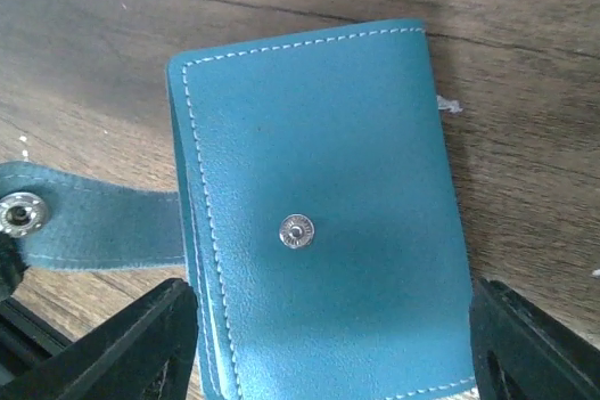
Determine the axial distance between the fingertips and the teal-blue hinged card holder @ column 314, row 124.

0.037 metres

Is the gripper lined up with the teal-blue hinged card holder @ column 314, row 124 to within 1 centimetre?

no

